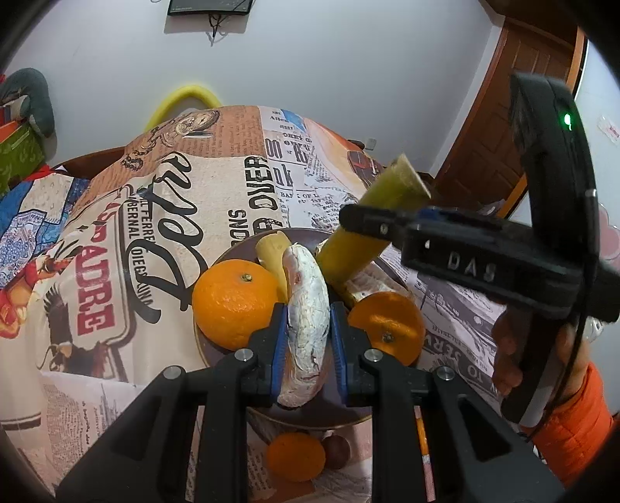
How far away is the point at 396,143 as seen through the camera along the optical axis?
168.4 cm

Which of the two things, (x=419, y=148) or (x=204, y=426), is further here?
(x=419, y=148)

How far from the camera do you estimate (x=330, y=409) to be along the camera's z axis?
13.7 cm

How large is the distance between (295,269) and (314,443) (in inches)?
4.29

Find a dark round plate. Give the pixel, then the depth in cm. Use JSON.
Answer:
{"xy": [243, 253], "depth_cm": 21.5}

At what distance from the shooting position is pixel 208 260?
220mm

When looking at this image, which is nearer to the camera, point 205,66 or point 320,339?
point 320,339

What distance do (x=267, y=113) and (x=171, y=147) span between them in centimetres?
23.4

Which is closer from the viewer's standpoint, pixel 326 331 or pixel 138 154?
pixel 326 331

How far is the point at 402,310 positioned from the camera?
0.15 meters

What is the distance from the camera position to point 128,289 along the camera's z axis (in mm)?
164

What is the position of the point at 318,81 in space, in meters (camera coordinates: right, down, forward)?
(0.042, -0.966, 1.120)

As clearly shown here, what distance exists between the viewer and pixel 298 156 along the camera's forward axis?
422mm

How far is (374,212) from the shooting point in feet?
0.43

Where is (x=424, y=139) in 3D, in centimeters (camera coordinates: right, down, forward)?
(98.1, -95.2, 173.7)

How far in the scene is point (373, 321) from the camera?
0.497 feet

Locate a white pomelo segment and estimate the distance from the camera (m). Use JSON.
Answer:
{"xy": [308, 310], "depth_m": 0.105}

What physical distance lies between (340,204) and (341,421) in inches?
11.28

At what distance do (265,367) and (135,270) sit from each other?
0.603ft

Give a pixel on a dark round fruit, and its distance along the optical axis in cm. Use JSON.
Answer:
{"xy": [336, 451], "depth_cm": 11.5}

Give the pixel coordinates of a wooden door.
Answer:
(504, 128)
